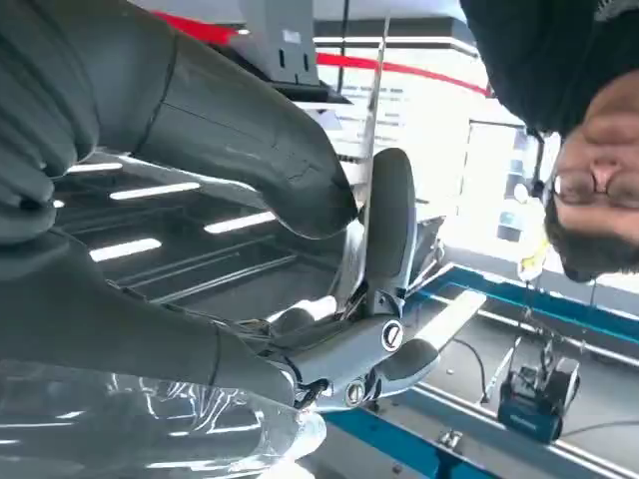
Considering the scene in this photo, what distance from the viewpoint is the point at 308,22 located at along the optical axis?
1.26 metres

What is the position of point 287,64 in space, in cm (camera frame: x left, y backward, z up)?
(8.9, -122.5, 49.3)

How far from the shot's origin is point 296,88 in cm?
124.6

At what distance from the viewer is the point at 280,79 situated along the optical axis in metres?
1.22

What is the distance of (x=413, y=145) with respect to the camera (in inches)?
209.07

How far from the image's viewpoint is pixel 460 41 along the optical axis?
4865 millimetres

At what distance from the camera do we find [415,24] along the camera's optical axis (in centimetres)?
493.2

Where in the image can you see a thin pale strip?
(365, 180)

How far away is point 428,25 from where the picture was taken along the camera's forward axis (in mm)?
4879

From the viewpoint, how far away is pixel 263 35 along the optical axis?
116.9 centimetres
